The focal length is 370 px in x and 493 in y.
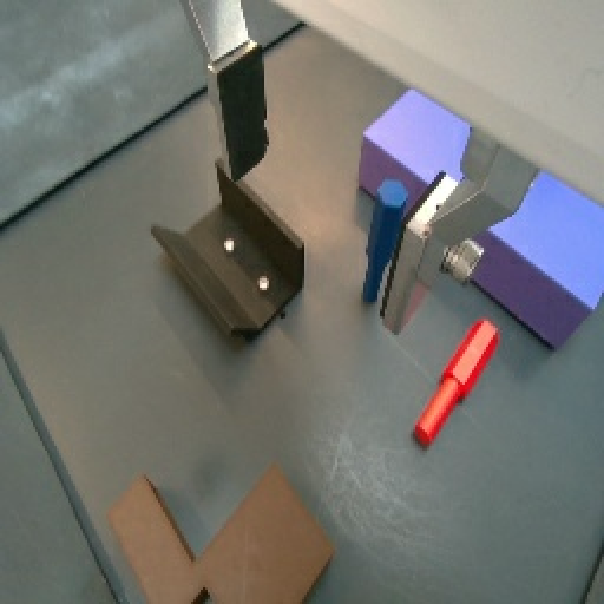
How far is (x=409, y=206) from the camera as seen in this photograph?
14.75 inches

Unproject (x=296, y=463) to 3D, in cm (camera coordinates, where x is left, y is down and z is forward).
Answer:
(-0.1, 9.6, 29.0)

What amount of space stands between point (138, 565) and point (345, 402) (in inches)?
6.86

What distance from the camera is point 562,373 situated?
0.322 meters

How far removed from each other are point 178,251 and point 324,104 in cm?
26.0

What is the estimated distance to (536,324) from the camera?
1.069 feet

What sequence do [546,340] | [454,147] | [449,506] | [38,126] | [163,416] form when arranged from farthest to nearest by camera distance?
[38,126] > [454,147] > [546,340] > [163,416] > [449,506]

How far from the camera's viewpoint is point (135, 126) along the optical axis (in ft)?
1.473

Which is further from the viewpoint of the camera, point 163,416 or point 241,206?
point 241,206

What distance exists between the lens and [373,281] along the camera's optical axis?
1.083 ft

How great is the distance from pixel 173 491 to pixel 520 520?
0.262 meters

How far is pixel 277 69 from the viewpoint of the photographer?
1.694ft

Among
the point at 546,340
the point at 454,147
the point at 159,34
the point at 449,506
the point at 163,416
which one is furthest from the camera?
the point at 159,34

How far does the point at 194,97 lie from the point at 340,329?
321mm

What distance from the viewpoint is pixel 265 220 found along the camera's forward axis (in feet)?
1.115

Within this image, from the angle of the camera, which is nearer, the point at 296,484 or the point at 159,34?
the point at 296,484

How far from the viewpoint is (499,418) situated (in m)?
0.304

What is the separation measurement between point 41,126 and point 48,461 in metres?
0.281

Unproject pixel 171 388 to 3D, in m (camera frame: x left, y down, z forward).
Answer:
(0.107, 0.056, 0.316)

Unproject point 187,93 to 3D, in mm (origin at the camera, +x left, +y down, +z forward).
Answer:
(140, -204, 477)

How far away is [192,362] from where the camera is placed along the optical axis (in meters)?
0.326

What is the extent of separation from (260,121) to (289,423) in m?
0.195

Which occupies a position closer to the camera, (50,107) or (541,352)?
(541,352)
